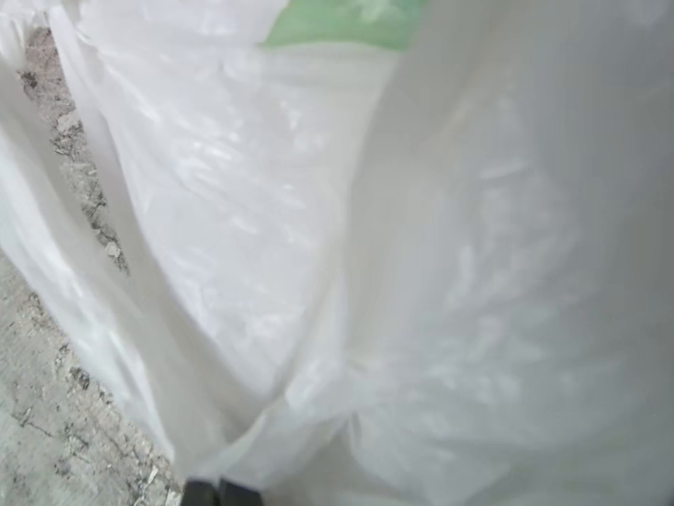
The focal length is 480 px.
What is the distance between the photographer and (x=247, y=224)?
0.261 ft

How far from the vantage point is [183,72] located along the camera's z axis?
0.077 meters

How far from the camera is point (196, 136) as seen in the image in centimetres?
7.7

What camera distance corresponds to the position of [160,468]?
188mm

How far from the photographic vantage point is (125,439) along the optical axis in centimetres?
19.0

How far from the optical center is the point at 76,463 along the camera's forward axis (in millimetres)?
189

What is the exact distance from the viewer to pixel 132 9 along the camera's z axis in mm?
79

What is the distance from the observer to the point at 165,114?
78 mm

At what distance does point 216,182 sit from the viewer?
0.078m
